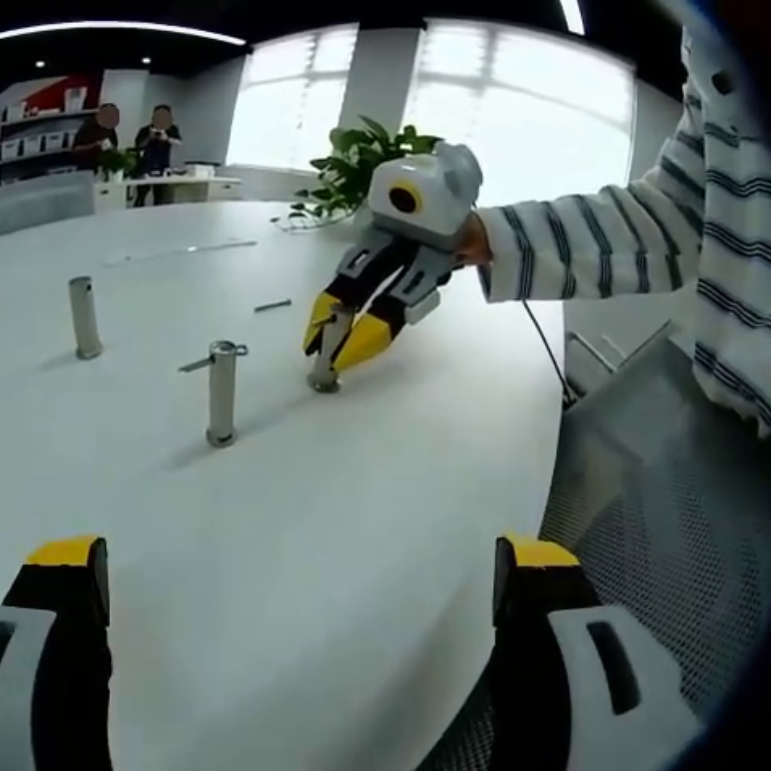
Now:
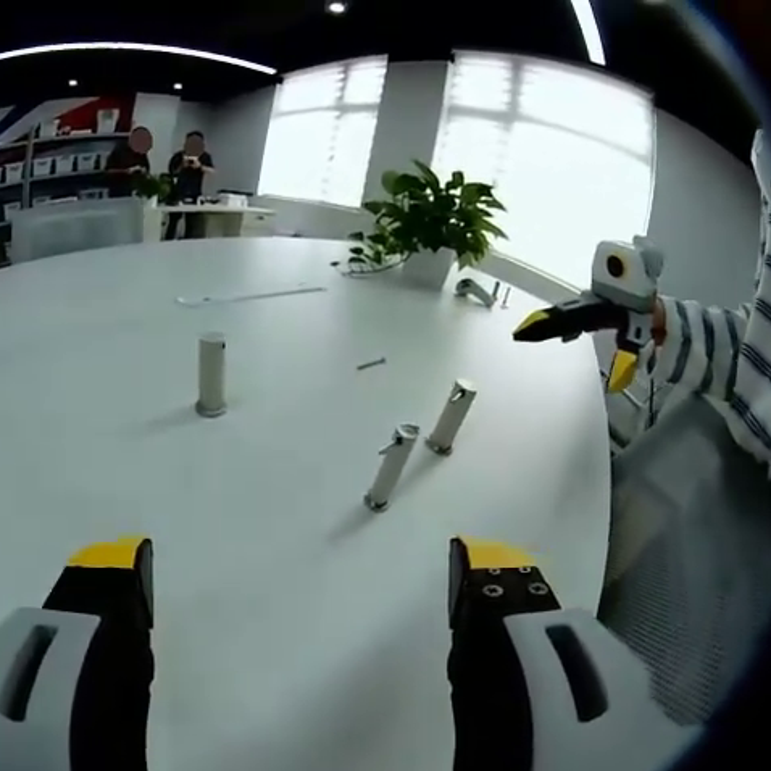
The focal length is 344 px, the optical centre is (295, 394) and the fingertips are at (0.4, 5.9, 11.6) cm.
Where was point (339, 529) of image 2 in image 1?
[173, 461]
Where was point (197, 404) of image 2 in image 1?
[78, 348]
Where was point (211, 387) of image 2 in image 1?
[84, 330]
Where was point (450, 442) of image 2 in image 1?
[334, 379]
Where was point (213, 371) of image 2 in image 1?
[84, 315]
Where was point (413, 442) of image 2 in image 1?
[233, 360]
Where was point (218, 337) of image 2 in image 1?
[84, 279]
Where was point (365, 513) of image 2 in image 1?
[205, 447]
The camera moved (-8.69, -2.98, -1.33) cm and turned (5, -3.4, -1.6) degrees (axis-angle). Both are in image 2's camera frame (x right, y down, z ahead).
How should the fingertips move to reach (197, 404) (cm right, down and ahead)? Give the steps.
Same point in image 1: (78, 348)
Lens distortion: too large to triangulate
Depth by eye: about 27.1 cm
Right of the camera: about -7.9 cm
Down from the camera: about 0.8 cm
From the fingertips = (right, down, depth) - fingertips = (-7.9, 0.8, 27.1) - (0.4, 5.9, 11.6) = (-8.3, -5.1, 15.5) cm
If I closed now, would that point be between the fingertips? no
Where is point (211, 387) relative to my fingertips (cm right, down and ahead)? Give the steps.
Same point in image 1: (84, 330)
Lens distortion: too large to triangulate
Depth by eye: about 25.9 cm
Right of the camera: about -6.5 cm
Down from the camera: about -0.5 cm
From the fingertips = (right, down, depth) - fingertips = (-6.5, -0.5, 25.9) - (0.4, 5.9, 11.6) = (-6.9, -6.4, 14.3) cm
If I closed now, would that point be between the fingertips? no
